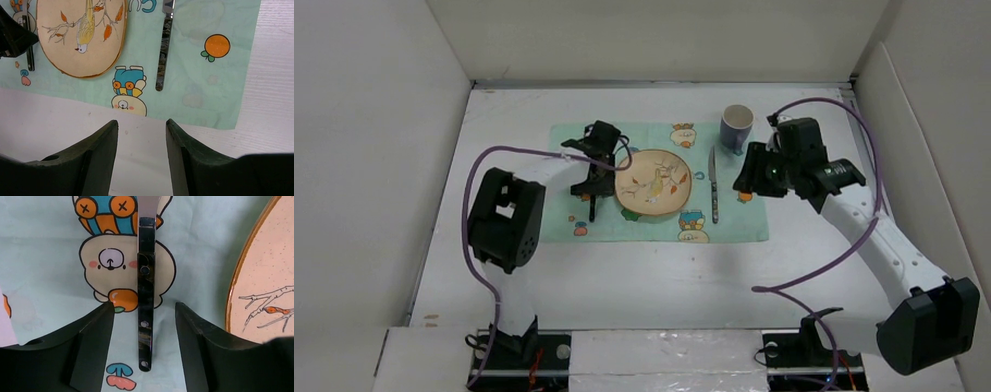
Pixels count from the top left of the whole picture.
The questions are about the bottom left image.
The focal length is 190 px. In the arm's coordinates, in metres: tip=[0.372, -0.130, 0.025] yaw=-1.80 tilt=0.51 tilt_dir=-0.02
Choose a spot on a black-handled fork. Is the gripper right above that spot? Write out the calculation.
Black-handled fork: at (144, 287)
Spot straight below the gripper: (143, 305)
Error right in the image ≈ 0.001 m
Error up in the image ≈ 0.017 m
Image right, in the arm's axes = (cos(yaw), sin(yaw)) = (cos(-1.80), sin(-1.80)) = (-0.227, -0.974)
Image up, in the arm's axes = (-sin(yaw), cos(yaw)) = (0.974, -0.227)
Move = error right × image right + error up × image up = 0.001 × (-0.227, -0.974) + 0.017 × (0.974, -0.227) = (0.016, -0.005) m
Target = tip + move = (0.372, -0.130) + (0.016, -0.005) = (0.388, -0.135) m
Length of the move = √(0.016² + (-0.005)²) = 0.017 m
Lined up (within 0.02 m)? 0.017 < 0.02, so yes
